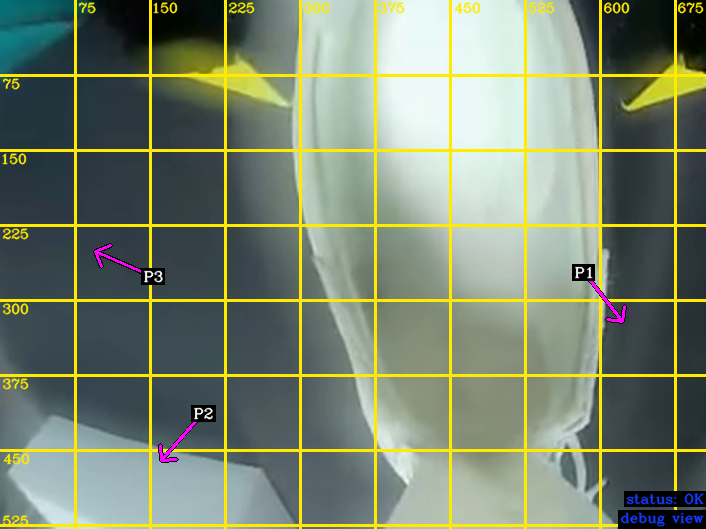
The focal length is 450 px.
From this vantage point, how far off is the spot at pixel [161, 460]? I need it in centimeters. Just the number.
34
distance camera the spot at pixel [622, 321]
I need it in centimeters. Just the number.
19
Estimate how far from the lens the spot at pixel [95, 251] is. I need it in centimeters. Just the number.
26
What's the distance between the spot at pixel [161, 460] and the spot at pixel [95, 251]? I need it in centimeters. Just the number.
19
